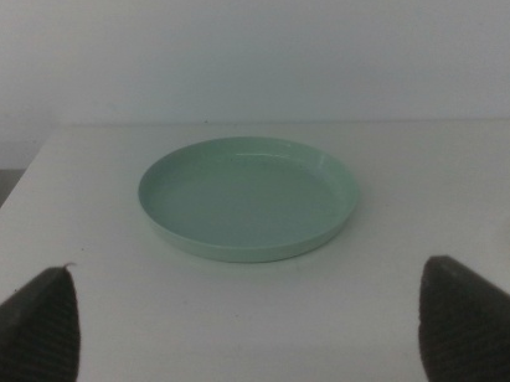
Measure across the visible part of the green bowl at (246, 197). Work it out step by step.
Physical size: about 18.0 cm
Edges: (139, 199), (357, 199)
Size in the image = 357 - 139 = 218 px
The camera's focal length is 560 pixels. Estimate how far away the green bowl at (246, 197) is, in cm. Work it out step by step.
Depth = focal length * physical size / size in the image = 560 * 18.0 / 218 = 46.2 cm
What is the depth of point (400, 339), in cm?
34.0
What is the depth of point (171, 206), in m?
0.472
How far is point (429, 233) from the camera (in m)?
0.436
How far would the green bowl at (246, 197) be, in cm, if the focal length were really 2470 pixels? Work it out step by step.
Depth = focal length * physical size / size in the image = 2470 * 18.0 / 218 = 203.9 cm
